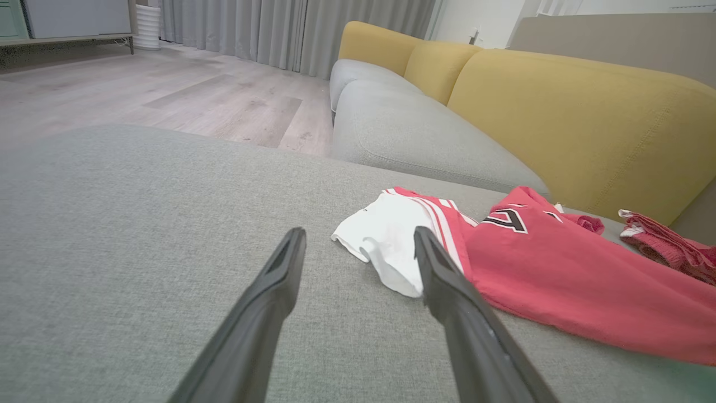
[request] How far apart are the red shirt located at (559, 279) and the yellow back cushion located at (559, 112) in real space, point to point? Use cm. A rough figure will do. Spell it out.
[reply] eighty centimetres
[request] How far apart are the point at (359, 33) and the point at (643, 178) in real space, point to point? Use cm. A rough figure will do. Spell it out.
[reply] two hundred fifty-four centimetres
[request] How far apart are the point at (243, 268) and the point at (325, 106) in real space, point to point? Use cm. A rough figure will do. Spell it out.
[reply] two hundred twenty-three centimetres
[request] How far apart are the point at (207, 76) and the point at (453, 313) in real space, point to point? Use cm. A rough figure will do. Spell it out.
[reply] two hundred sixty-two centimetres
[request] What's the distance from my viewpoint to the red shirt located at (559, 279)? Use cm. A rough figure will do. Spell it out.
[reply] twenty-three centimetres
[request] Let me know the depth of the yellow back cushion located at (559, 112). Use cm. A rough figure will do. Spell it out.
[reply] eighty centimetres
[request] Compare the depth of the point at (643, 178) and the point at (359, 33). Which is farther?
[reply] the point at (359, 33)
